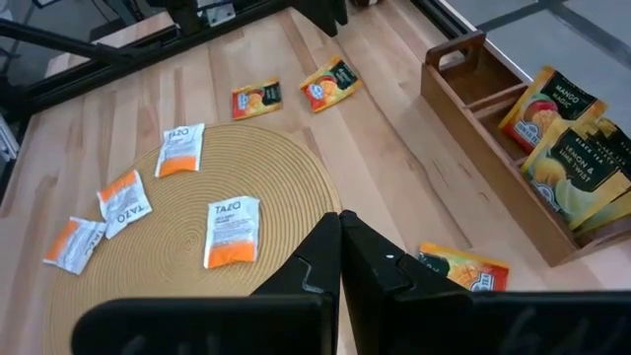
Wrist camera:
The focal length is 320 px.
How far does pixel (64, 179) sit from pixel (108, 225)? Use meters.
0.156
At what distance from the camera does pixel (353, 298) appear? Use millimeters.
85
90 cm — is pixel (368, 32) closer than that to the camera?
yes
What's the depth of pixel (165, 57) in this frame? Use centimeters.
60.2
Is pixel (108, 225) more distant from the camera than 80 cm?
no
